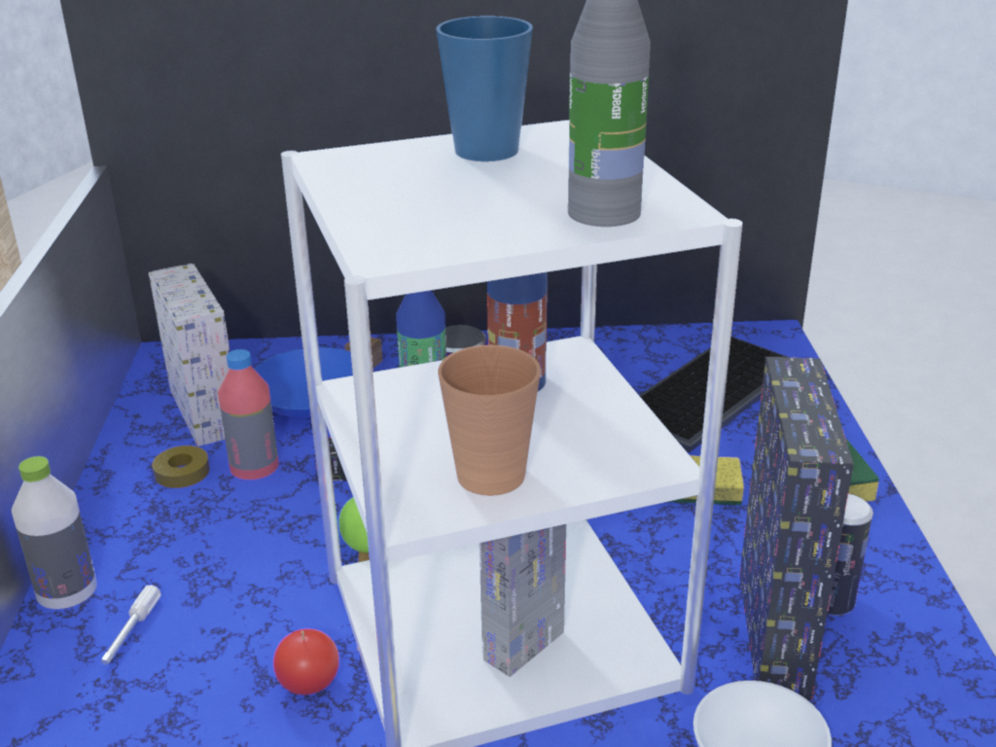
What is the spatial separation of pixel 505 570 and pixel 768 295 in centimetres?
91.6

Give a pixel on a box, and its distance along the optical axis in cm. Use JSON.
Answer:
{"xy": [192, 347], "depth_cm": 149.8}

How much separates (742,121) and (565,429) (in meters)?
0.782

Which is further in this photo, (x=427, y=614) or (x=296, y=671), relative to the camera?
(x=427, y=614)

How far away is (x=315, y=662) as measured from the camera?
1143 mm

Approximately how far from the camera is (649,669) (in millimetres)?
1174

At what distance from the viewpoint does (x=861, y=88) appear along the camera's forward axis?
411.8 centimetres

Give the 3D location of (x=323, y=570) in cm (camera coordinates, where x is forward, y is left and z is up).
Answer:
(134.2, 20.5, -23.2)

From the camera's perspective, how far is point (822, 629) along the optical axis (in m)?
1.109

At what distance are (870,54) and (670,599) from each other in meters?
3.288

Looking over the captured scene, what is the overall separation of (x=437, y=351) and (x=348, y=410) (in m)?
0.451

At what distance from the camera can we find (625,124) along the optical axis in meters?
0.868

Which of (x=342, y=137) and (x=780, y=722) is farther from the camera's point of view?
(x=342, y=137)

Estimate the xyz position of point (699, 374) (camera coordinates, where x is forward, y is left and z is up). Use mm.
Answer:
(1687, -299, -2)

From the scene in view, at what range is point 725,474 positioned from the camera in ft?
4.755

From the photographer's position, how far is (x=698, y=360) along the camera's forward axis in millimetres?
1724

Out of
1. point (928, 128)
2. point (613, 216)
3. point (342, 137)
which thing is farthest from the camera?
point (928, 128)

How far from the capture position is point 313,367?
1.175 metres
